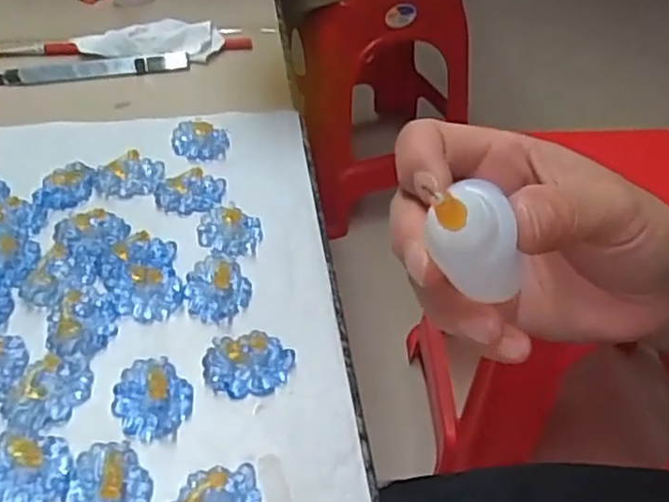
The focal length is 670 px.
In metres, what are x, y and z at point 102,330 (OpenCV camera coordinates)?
(-0.106, 0.036, 0.310)

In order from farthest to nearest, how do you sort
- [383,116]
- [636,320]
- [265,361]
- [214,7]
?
[383,116], [214,7], [265,361], [636,320]

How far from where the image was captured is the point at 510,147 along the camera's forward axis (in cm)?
22.0

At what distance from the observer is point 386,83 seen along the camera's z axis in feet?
5.29

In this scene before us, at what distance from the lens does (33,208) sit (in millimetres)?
366

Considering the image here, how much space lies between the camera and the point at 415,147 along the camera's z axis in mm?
197

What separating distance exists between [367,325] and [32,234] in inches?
42.22

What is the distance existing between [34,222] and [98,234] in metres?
0.04

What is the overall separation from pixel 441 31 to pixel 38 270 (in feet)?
3.29

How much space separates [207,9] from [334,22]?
1.961 ft

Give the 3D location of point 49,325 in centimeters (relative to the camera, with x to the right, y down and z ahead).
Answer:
(-13.0, 3.4, 31.0)

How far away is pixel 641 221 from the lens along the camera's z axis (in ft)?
0.67

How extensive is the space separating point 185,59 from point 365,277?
3.142 ft

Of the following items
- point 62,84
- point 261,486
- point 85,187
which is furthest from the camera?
point 62,84

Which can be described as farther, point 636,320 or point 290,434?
point 290,434

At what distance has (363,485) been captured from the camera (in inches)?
10.24

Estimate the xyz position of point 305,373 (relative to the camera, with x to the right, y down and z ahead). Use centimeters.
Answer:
(-1.2, 5.3, 29.3)

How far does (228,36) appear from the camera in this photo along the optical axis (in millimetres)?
512

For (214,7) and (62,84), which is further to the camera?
(214,7)

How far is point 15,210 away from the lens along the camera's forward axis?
14.23 inches

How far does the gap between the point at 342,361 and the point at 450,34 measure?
1025 mm

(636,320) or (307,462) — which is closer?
(636,320)

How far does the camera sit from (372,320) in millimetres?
1394
